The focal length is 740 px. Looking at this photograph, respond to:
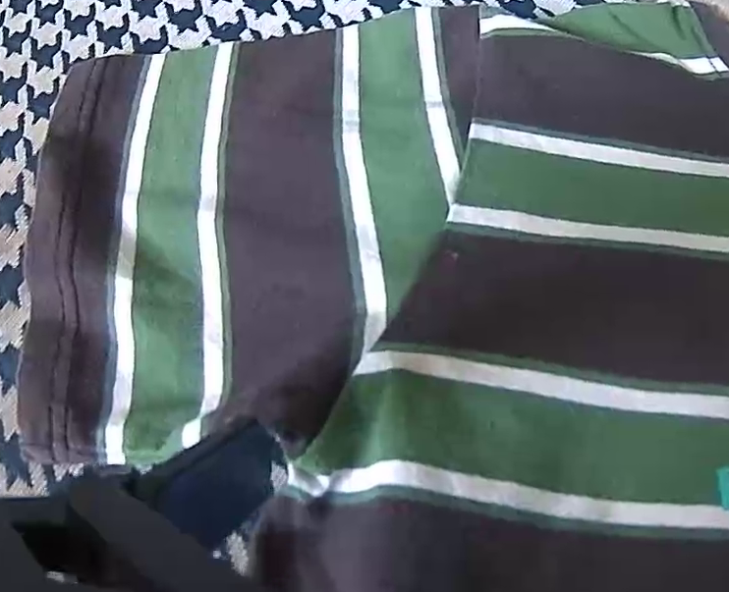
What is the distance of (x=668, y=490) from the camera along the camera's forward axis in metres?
0.17

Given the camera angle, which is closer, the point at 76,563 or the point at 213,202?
the point at 76,563

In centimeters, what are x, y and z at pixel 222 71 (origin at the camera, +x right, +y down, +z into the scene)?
(-5.6, -8.4, 26.7)

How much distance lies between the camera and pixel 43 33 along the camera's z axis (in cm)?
29.9

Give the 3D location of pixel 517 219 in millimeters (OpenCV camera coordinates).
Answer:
(45, -23, 212)

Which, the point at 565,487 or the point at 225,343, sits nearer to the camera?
the point at 565,487

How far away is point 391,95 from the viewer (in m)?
0.25

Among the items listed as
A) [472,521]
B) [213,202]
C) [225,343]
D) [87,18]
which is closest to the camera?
[472,521]

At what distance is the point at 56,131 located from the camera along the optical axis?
0.25 m

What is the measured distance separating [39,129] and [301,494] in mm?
185

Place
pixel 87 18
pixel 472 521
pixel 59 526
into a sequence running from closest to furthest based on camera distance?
pixel 59 526 < pixel 472 521 < pixel 87 18

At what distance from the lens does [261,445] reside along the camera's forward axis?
0.14m

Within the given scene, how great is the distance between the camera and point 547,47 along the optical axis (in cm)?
24.4

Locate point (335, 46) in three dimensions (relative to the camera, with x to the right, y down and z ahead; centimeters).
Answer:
(-1.3, -9.3, 26.6)

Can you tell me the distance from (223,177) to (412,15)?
97 mm

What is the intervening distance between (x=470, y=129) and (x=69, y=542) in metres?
0.18

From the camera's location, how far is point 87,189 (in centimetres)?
24.0

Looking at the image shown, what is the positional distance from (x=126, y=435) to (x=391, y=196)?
10.6cm

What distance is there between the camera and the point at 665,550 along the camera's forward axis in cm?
16.4

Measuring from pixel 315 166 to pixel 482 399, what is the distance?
0.316 ft

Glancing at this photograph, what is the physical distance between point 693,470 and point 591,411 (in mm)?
31

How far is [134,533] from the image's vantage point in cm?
8.3

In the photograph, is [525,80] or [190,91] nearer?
[525,80]
